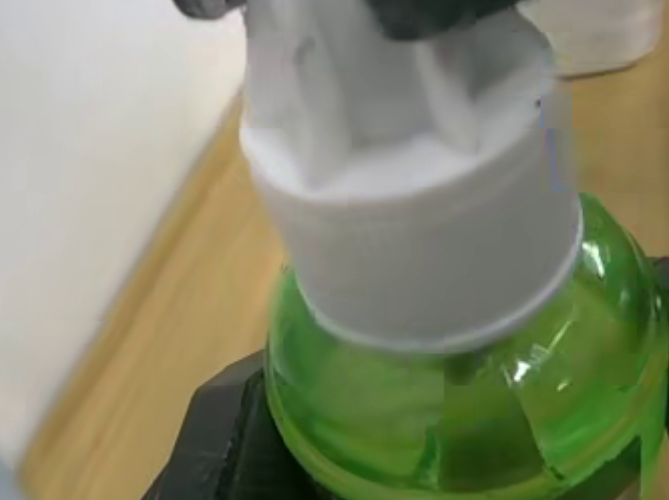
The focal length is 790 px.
What distance is point (340,39) from the camera at?
A. 2 cm B. 6 cm C. 4 cm
Answer:
B.
Ranking point (115,380) and point (250,67) by distance from the camera, which comes out farther?
A. point (115,380) B. point (250,67)
Answer:
A.
Depth estimate for point (471,247), please.
A. 18 cm B. 10 cm C. 6 cm D. 31 cm
Answer:
C.
Measure point (471,247) to point (340,39), straight line. I need it in centimeters.
Answer:
2 cm
Please estimate how far point (316,161) lies from point (250,67). I need it in centimeters.
Answer:
1 cm
